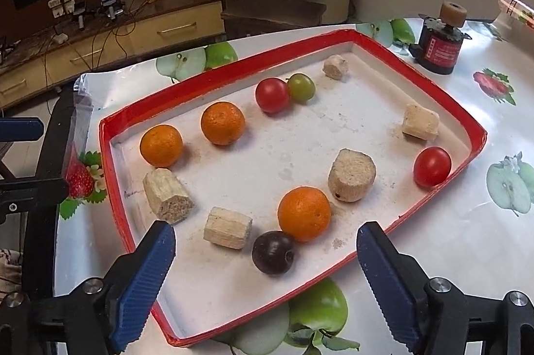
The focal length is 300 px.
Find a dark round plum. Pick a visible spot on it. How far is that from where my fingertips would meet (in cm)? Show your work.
Where the fingertips would meet: pixel (266, 228), depth ~ 12.9 cm
Dark round plum: pixel (271, 253), depth ~ 16.9 cm
Ahead = object depth - fingertip depth = 16.9 - 12.9 = 4.0 cm
Right of the fingertips ~ 0.3 cm
Down from the fingertips ~ 2.7 cm
Distance = sqrt(ahead**2 + right**2 + down**2) = sqrt(4.0**2 + 0.3**2 + 2.7**2) = 4.8 cm
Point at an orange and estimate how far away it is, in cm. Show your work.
Location: (303, 209)
Opposite edges: (283, 198), (326, 228)
Size in pixels = sqrt((326 - 283)**2 + (228 - 198)**2) = 52 px
Physical size ~ 3.4 cm
Depth = focal length * physical size / size in pixels = 300 * 3.4 / 52 = 19.6 cm
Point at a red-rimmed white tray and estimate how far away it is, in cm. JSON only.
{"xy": [214, 288], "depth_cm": 17.6}
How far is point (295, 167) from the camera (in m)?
0.24
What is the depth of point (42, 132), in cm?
19.5
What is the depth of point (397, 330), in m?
0.07
